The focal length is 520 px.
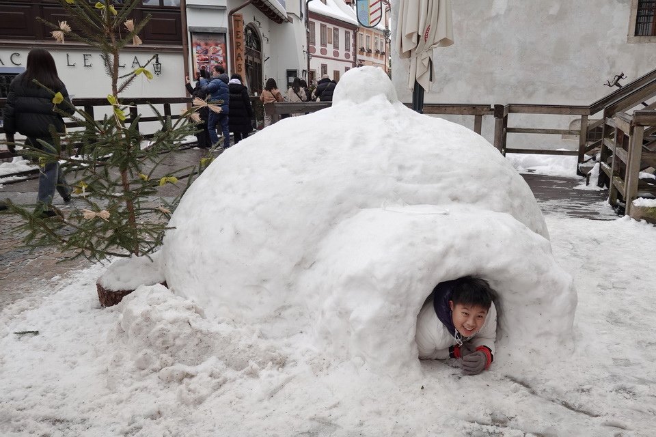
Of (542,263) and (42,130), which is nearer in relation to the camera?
(542,263)

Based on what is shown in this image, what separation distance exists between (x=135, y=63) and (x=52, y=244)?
15.1 meters

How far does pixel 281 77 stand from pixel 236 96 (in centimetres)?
1581

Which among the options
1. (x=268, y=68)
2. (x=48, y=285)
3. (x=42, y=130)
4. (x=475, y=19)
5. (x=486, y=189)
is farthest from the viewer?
(x=268, y=68)

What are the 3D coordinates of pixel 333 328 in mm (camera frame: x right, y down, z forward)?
(29, 549, 2578)

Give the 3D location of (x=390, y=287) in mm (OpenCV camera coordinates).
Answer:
(291, 319, 2396)

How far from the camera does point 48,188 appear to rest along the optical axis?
5973mm

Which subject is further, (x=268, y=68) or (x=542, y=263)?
(x=268, y=68)

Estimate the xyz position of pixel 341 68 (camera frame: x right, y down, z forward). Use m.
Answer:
(1.16, -13.00, 44.69)

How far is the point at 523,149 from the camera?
366 inches

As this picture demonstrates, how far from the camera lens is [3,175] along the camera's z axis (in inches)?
331

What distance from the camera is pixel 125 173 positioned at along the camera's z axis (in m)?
3.45

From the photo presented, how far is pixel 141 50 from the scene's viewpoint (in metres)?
16.5

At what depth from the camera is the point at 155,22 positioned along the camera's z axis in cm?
1656

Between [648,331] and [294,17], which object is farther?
[294,17]

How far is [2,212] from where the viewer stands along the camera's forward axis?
6.04 meters

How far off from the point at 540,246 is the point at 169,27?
54.5 feet

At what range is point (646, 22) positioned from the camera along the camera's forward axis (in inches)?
430

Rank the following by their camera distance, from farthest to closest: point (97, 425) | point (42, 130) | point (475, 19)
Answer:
point (475, 19) → point (42, 130) → point (97, 425)

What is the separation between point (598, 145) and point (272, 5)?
1628 centimetres

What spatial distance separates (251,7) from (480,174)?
19.9 metres

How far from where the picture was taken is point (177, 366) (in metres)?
2.57

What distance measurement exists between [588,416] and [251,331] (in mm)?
1666
